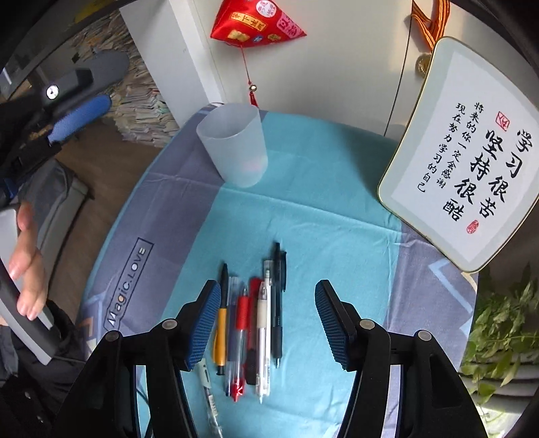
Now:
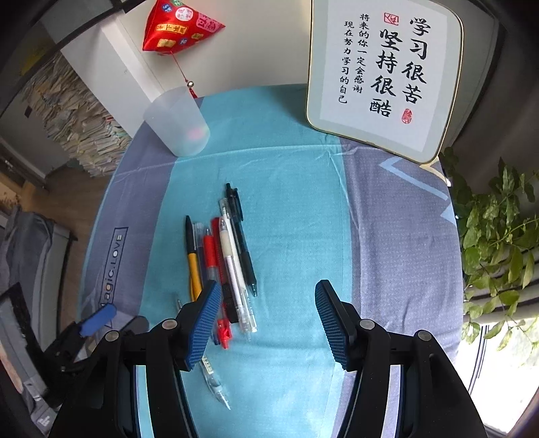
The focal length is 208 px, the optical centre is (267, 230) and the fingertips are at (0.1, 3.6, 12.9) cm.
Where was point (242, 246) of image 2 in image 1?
[278, 319]
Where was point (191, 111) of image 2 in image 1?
[254, 141]
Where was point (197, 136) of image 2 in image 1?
[252, 169]
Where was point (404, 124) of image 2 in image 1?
[466, 233]
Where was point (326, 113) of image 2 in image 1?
[400, 194]
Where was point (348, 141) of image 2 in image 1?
[409, 229]
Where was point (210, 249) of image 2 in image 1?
[243, 311]
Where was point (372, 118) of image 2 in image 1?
[441, 217]
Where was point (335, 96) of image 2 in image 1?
[415, 181]
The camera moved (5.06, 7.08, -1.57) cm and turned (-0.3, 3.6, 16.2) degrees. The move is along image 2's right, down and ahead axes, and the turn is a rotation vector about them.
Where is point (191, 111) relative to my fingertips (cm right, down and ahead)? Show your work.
Match in image 1: (254, 141)
Lens distortion: too large to triangulate
Depth ≈ 24.2 cm
Right of the camera ≈ -10.7 cm
Down from the camera ≈ -16.7 cm
From the fingertips = (right, down, depth) - fingertips = (-10.7, -16.7, 24.2) - (0.1, 3.6, 12.9) = (-10.8, -20.3, 11.3) cm
Is that point where the fingertips would close? no
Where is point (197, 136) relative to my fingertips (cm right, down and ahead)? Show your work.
Match in image 1: (252, 169)
Lens distortion: too large to triangulate
Depth ≈ 27.8 cm
Right of the camera ≈ -10.6 cm
Down from the camera ≈ -14.0 cm
From the fingertips = (right, down, depth) - fingertips = (-10.6, -14.0, 27.8) - (0.1, 3.6, 12.9) = (-10.7, -17.6, 14.9) cm
Is that point where the fingertips would close? no
